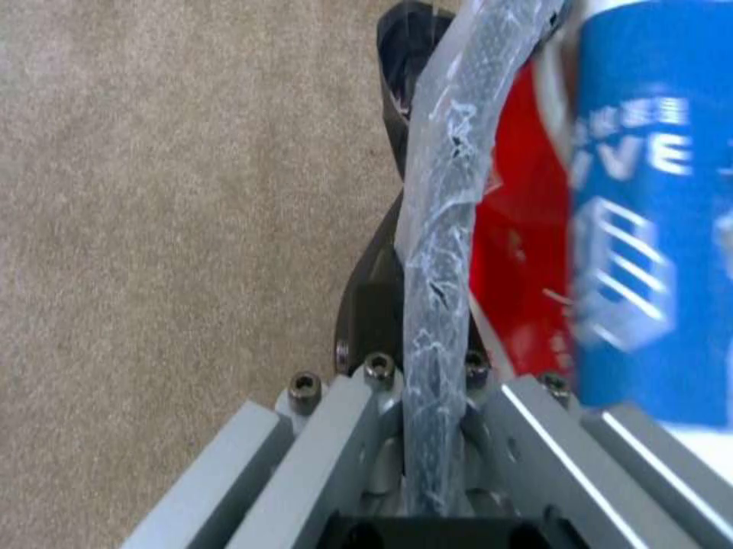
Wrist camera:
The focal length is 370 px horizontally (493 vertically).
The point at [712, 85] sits eleven centimetres from the camera.
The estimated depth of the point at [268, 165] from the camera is forty-five centimetres.
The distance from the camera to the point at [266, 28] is fifty centimetres.
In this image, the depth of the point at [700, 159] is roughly twelve centimetres.
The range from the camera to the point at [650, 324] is twelve centimetres.
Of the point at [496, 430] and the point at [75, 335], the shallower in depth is the point at [496, 430].
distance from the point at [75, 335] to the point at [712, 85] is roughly forty-eight centimetres
